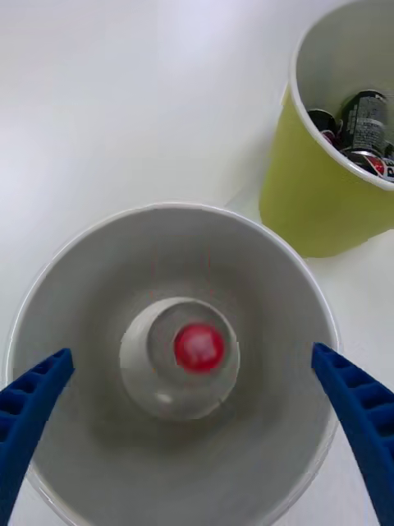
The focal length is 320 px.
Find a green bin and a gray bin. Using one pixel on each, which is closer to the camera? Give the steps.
Green bin: at (316, 205), depth ≈ 30.3 cm
Gray bin: at (81, 288), depth ≈ 25.8 cm
Comparison: 25.8 < 30.3
Closer: gray bin
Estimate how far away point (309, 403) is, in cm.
22.1
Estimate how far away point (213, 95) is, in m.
0.506
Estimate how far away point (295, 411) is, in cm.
23.6
